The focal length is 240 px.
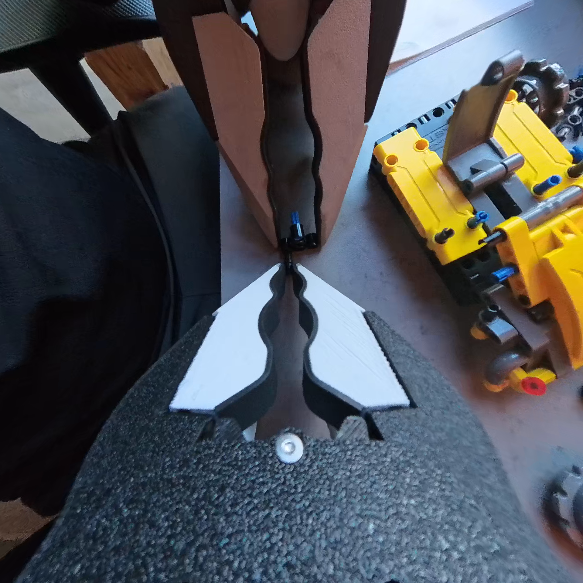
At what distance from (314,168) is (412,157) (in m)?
0.051

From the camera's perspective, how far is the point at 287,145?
17.1 cm

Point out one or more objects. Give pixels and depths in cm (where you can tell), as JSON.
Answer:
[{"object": "thin black pin", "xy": [288, 264]}, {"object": "connector", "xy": [296, 238], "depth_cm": 14.5}]

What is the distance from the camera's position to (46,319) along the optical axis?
15.4cm

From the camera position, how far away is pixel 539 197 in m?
0.113

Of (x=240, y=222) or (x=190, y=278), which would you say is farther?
(x=190, y=278)

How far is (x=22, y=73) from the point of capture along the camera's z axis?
1.130 m

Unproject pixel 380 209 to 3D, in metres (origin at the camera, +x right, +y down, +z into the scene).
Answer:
(0.057, -0.052, 0.156)

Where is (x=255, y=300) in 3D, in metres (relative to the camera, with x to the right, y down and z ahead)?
(-0.015, 0.004, 0.104)

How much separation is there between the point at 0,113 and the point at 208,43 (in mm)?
197

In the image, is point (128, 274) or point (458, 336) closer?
point (458, 336)

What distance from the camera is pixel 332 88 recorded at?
4.11 inches

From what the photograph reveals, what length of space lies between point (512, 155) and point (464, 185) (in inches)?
1.13

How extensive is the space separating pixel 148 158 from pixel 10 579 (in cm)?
41.9

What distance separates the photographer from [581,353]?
0.104 meters

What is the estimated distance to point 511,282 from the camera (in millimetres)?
107

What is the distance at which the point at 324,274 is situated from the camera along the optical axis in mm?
152

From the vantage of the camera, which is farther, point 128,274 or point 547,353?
point 128,274
